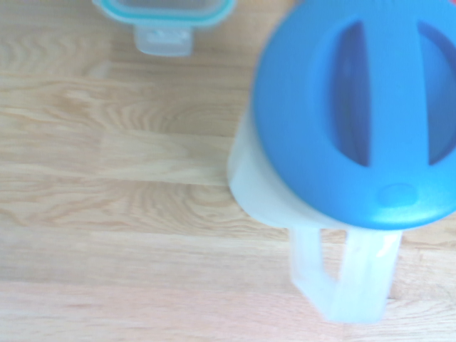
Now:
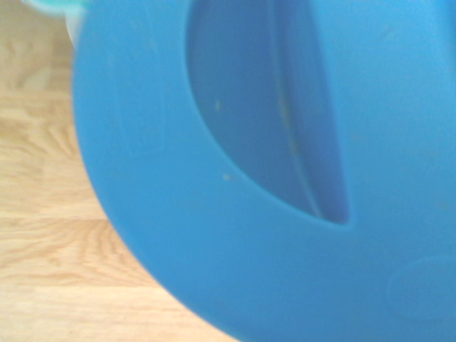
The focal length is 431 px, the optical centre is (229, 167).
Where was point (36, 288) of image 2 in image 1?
[91, 232]
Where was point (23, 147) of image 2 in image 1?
[85, 122]
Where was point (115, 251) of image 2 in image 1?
[155, 206]
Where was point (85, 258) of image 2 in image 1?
[131, 211]
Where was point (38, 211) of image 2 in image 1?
[95, 173]
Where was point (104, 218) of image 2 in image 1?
[148, 180]
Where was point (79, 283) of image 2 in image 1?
[125, 230]
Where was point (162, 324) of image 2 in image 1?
[189, 265]
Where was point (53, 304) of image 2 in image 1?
[104, 245]
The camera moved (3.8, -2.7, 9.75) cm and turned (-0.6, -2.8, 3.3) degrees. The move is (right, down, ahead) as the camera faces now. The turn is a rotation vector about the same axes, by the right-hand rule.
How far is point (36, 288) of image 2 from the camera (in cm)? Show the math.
Match in image 1: (91, 232)
Lens distortion: small
With the camera's turn undone = (91, 232) rotated by (0.6, 2.8, -3.3) degrees = (118, 234)
Disparity in x = 118 - 36 = 82 px
Pixels from centre = 118 - 229 = -111 px
Depth = (focal length * move right - pixels from centre * move ahead) / disparity = (431 * 3.8 - (-111) * 9.75) / 82 = (1637.8 - (-1082.25)) / 82 = 2720.05 / 82 = 33.2 cm
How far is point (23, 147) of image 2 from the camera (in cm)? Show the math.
Match in image 1: (85, 122)
Lens distortion: small
With the camera's turn undone = (85, 122) rotated by (0.6, 2.8, -3.3) degrees = (105, 126)
Disparity in x = 105 - 23 = 82 px
Pixels from centre = 105 - 229 = -124 px
Depth = (focal length * move right - pixels from centre * move ahead) / disparity = (431 * 3.8 - (-124) * 9.75) / 82 = (1637.8 - (-1209)) / 82 = 2846.8 / 82 = 34.7 cm
